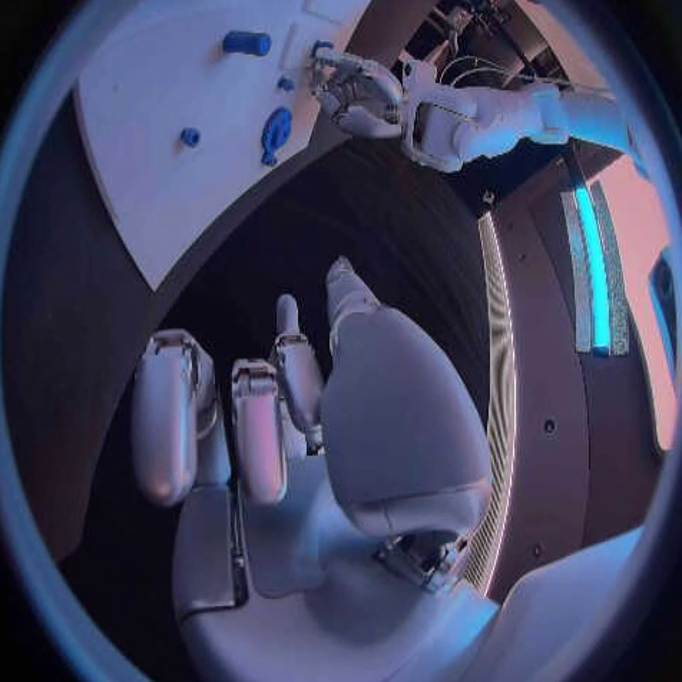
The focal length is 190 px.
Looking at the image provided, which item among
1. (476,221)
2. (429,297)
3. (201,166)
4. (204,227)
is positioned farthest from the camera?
(476,221)

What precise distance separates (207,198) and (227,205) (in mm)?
58

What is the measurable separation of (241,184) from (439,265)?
4.127ft

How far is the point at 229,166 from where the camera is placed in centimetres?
19.0

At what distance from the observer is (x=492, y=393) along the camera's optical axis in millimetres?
1276

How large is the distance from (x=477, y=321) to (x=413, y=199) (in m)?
0.916

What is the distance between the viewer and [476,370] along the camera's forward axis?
118.5 centimetres

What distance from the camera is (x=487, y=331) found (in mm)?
1436

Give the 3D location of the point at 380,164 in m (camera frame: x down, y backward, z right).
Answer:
(-0.992, -1.124, 0.282)

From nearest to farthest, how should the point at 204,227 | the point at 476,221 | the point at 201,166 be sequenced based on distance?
1. the point at 201,166
2. the point at 204,227
3. the point at 476,221

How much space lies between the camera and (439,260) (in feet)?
3.905

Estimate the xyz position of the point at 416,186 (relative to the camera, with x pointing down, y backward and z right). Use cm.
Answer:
(-99.7, -131.1, 61.4)

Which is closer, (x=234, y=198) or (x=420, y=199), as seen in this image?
(x=234, y=198)

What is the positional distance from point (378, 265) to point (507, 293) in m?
1.602

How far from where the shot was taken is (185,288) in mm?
251

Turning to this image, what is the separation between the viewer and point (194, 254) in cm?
23.4

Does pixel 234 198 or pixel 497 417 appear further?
pixel 497 417

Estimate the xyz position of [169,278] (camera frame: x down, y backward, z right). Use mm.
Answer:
(-71, -204, -243)

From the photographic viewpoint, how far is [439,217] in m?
1.388

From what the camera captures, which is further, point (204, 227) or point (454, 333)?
point (454, 333)

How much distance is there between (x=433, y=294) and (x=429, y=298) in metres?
0.064

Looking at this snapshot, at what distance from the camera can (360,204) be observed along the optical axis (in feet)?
2.915

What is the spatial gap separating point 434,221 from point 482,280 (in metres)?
0.794
